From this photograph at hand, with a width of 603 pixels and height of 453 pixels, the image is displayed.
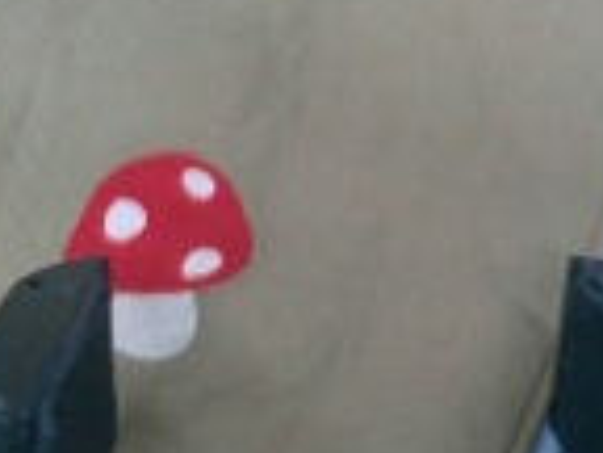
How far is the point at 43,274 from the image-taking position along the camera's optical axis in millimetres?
92

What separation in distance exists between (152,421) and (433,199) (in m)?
0.041

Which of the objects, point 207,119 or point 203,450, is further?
point 207,119

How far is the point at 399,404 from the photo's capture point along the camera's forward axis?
0.098 m

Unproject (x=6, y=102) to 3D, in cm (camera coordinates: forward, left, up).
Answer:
(12.2, 4.0, 1.7)

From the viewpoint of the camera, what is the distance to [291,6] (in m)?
0.124

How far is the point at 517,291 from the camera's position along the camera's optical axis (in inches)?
3.97

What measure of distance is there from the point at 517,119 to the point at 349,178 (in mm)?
21

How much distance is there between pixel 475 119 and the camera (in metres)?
0.111

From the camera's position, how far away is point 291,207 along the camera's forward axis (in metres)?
0.111

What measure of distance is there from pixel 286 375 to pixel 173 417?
1.3cm

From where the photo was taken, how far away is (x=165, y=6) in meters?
0.127

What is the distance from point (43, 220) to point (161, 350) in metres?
0.025

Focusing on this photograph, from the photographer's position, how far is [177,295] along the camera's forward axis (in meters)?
0.106

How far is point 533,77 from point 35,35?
2.65 inches

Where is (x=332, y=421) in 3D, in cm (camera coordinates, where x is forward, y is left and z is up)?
(9.8, -0.3, -2.1)

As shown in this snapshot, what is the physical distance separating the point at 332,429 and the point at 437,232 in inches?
1.00

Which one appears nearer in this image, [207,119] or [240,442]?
[240,442]

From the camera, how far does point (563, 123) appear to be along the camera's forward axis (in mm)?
107

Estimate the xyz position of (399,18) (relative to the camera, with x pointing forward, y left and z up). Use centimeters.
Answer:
(12.0, -1.3, 2.7)
